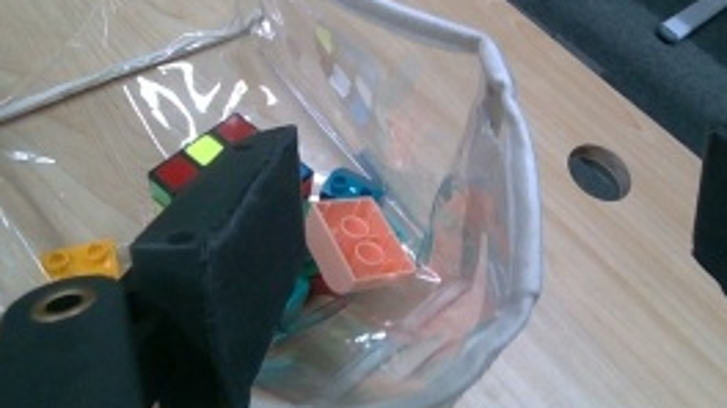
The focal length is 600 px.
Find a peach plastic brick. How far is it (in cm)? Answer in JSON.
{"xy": [359, 255], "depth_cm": 26.2}
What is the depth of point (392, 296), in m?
0.331
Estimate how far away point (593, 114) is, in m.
0.474
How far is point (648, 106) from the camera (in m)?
1.512
